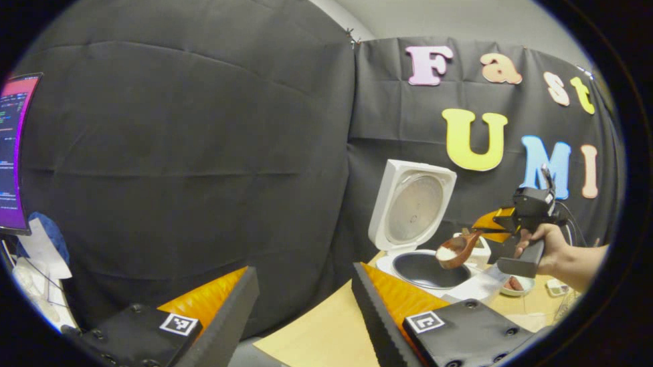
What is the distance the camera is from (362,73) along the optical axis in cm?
124.3

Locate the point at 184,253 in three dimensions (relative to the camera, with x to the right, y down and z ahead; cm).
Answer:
(-44.2, 26.1, 53.8)

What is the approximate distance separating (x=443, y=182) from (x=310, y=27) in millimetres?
1102

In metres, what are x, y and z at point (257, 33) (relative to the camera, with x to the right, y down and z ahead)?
(-0.252, -0.680, 0.619)

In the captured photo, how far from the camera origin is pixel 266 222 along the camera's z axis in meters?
0.82

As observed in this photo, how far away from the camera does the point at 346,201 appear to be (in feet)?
4.01

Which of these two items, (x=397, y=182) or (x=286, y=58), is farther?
(x=286, y=58)

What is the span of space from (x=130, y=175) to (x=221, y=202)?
1.056ft

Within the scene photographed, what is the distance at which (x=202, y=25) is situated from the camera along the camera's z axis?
16.47 inches

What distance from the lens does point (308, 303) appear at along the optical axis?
3.644 feet

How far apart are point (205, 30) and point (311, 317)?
1.02 meters

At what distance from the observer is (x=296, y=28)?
2.606 ft

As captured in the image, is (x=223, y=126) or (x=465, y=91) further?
(x=465, y=91)

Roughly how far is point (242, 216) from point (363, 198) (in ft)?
2.22

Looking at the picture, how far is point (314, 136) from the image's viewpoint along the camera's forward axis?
99.9 cm

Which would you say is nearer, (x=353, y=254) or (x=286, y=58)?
(x=286, y=58)

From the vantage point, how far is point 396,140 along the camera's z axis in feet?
3.60

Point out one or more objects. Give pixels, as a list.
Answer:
- wooden spoon (455, 252)
- white rice cooker (427, 267)
- wooden table (320, 346)
- monitor (9, 152)
